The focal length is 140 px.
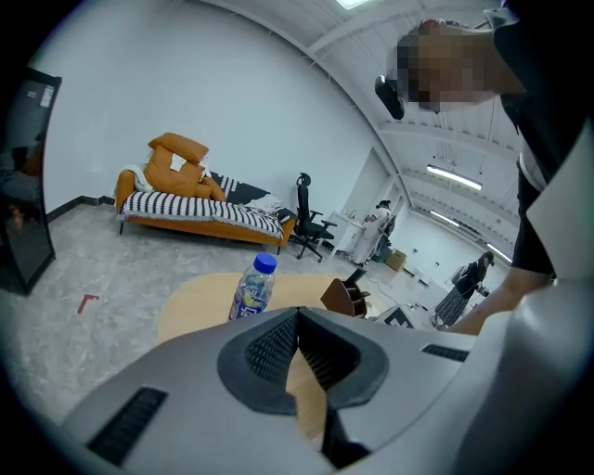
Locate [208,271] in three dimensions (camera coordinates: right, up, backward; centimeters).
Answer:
(-67.9, -25.4, -98.6)

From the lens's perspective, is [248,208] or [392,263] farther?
[392,263]

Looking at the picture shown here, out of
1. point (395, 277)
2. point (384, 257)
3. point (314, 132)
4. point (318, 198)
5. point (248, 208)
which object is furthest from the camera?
point (384, 257)

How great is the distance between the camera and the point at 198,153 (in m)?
1.078

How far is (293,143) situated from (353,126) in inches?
51.29

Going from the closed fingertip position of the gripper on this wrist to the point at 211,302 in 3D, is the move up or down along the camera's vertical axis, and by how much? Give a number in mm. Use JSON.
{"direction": "down", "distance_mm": 115}

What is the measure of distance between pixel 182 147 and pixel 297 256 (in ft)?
5.944

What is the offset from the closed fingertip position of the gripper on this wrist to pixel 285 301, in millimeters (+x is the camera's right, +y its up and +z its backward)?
(-41, -159, -340)

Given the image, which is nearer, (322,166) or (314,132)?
(314,132)

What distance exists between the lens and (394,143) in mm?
2404

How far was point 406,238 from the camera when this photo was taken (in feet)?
15.339

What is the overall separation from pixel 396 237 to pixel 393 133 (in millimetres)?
4251

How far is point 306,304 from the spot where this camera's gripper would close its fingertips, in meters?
0.415

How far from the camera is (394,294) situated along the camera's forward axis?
223.5cm

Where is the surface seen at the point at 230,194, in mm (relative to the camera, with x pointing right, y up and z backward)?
(-776, 541, -1566)

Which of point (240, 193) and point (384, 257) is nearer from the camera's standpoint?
point (240, 193)

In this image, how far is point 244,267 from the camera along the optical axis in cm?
124.0

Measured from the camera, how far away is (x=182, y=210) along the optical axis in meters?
0.929

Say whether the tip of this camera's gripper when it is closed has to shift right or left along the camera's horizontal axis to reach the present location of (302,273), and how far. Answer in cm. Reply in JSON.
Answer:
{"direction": "right", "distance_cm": 7.4}

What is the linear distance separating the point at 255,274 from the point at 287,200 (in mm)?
2015

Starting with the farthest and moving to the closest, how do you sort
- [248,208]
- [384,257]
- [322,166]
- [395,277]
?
[384,257] > [395,277] > [322,166] > [248,208]

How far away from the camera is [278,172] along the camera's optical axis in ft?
6.093

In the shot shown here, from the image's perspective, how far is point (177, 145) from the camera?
90.7 cm

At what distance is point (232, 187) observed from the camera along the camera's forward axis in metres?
1.571

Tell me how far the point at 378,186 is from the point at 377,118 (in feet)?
6.072

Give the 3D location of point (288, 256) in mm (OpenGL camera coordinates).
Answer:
(-92, -234, -1863)

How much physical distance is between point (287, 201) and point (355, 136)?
1810 mm
